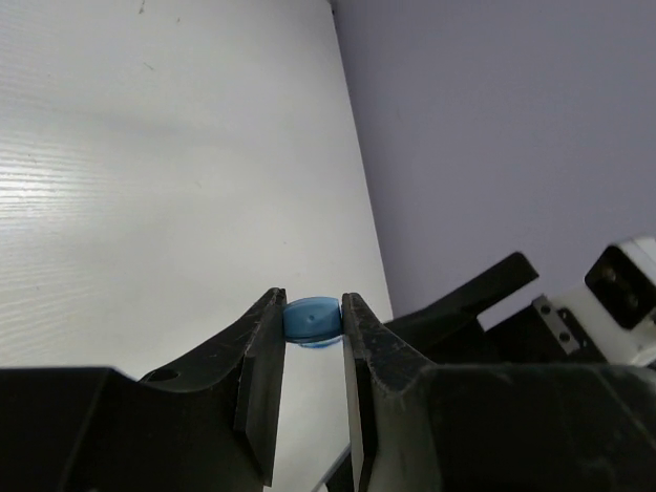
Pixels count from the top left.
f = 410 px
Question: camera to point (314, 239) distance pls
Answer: The depth is 553 mm.

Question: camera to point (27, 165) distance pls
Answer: The depth is 253 mm.

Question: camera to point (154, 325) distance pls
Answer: The depth is 313 mm.

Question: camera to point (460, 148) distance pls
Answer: The depth is 743 mm.

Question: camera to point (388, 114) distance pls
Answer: The depth is 798 mm.

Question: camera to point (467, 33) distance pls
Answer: The depth is 719 mm.

